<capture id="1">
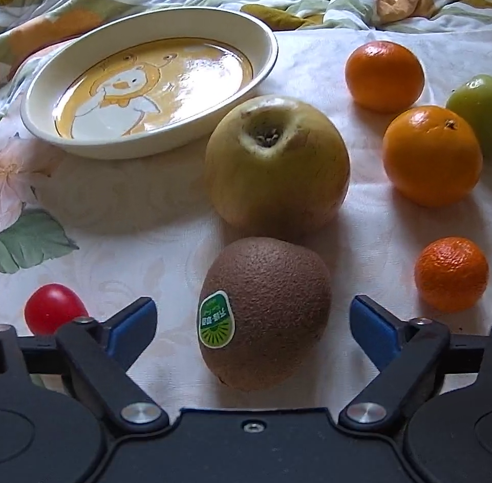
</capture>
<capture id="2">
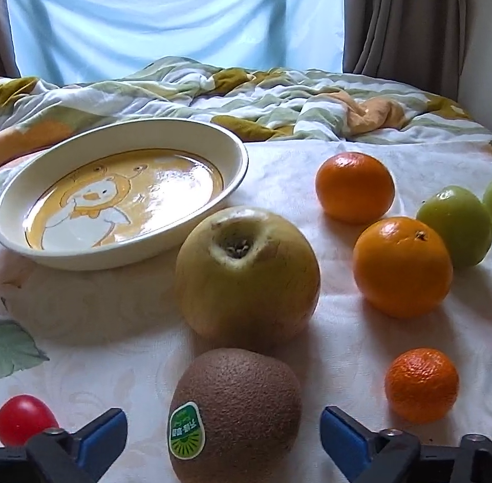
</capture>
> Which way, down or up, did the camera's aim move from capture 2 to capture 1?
down
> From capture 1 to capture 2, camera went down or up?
up
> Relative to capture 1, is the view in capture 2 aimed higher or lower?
higher
